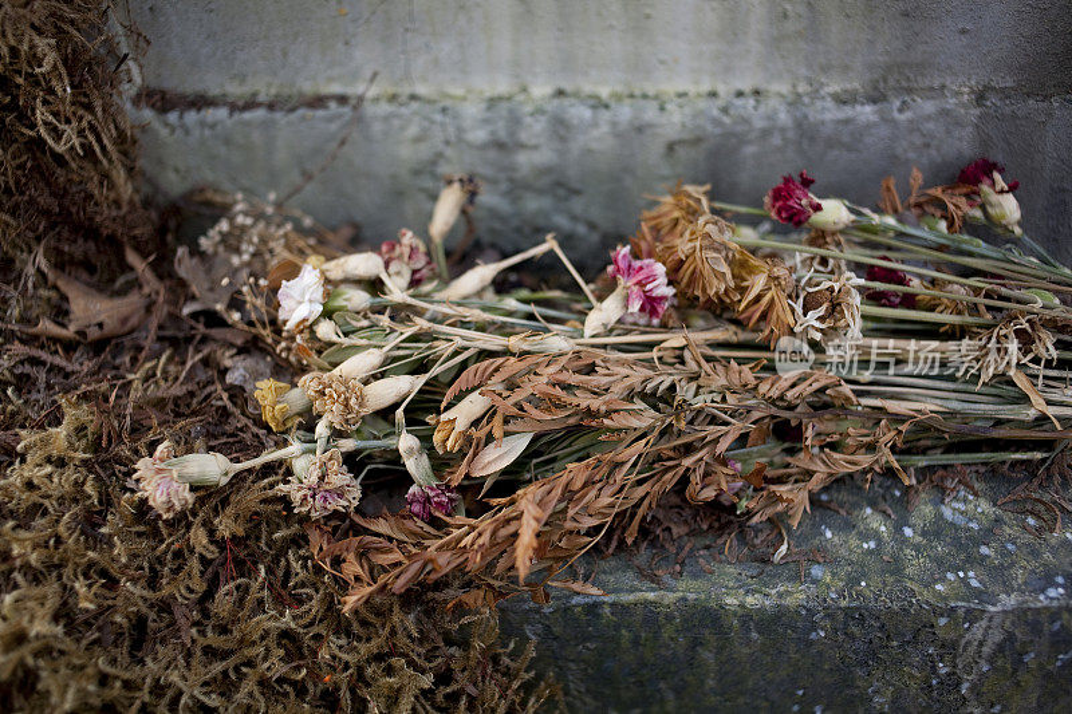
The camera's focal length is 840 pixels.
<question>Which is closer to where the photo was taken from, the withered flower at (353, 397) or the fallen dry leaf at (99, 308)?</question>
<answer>Going with the withered flower.</answer>
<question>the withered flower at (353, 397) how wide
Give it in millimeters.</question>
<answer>It measures about 25 mm.</answer>
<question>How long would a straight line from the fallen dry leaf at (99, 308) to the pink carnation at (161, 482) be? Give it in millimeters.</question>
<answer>The distance is about 156 mm.</answer>
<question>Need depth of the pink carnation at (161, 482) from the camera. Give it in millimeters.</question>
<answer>Its depth is about 399 mm.</answer>
